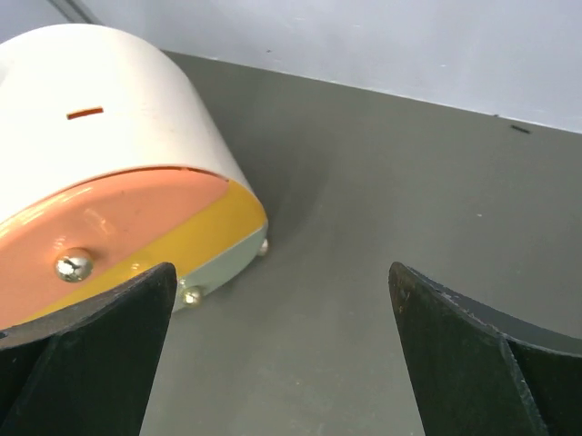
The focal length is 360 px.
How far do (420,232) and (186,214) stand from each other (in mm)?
249

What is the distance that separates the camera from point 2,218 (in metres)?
0.199

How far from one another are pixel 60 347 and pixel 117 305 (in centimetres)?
2.4

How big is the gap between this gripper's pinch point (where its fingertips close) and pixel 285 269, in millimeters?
266

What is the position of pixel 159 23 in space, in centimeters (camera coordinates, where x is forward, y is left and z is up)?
(53.0, 19.7, 29.8)

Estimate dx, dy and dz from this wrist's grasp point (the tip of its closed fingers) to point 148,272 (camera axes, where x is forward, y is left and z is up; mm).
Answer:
(-22, 47, 2)

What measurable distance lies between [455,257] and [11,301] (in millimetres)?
384

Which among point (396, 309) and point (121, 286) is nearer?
point (121, 286)

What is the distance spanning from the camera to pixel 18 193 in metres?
0.203

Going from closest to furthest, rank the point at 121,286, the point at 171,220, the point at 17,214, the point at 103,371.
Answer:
1. the point at 103,371
2. the point at 121,286
3. the point at 17,214
4. the point at 171,220

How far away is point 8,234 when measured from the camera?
202 mm

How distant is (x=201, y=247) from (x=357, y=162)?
0.220m

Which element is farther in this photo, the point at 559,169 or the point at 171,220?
the point at 559,169

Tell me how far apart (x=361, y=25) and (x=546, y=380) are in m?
0.385

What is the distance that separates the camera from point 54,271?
23.7 cm

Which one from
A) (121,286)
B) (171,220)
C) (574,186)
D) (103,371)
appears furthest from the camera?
(574,186)

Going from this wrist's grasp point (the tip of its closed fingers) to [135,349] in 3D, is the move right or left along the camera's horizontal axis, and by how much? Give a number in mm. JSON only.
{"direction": "left", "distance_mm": 44}

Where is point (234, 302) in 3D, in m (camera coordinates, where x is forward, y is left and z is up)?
(0.417, 0.066, -0.096)

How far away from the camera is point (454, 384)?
0.304ft

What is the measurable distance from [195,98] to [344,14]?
0.180 metres

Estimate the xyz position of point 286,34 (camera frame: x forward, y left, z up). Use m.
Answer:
(0.429, 0.005, 0.227)

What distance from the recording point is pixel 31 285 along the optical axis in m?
0.241

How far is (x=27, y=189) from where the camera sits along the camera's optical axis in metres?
0.203

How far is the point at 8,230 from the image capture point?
201mm

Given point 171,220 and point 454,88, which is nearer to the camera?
point 171,220

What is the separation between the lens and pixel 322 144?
451mm

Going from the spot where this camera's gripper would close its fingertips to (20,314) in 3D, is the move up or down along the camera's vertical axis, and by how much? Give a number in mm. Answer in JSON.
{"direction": "down", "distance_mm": 49}
